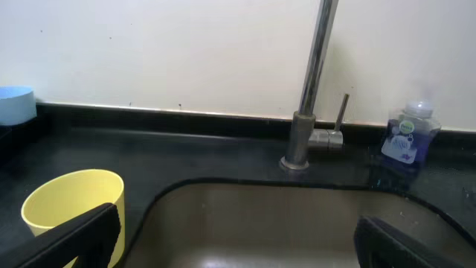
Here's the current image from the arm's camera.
<question>If a function returns true when its first argument is nearer the camera, does `check(the soap bottle @ (413, 129), the yellow cup @ (86, 188))` return true?</question>
<answer>no</answer>
<question>Suppose the yellow cup @ (86, 188) and the soap bottle @ (413, 129) switched positions. On which side of the soap bottle @ (413, 129) would the yellow cup @ (86, 188) then be, right or left?</question>
<answer>right</answer>
<question>Suppose the faucet @ (306, 137) is dragged straight away from the soap bottle @ (413, 129). Which way does it move in the camera's view, left or right?</question>
<answer>left</answer>
<question>If a horizontal line sweeps up the photo from its bottom edge, which would it touch first, the yellow cup @ (86, 188) or the soap bottle @ (413, 129)?</question>
<answer>the yellow cup</answer>
<question>In top-left-origin pixel coordinates, is the y of the faucet @ (306, 137) minus the y of the yellow cup @ (86, 188) negative or positive?</question>
<answer>negative</answer>
<question>Turn the picture upside down. Is the yellow cup @ (86, 188) now to the right or left of the faucet @ (306, 137)?</question>
<answer>right</answer>
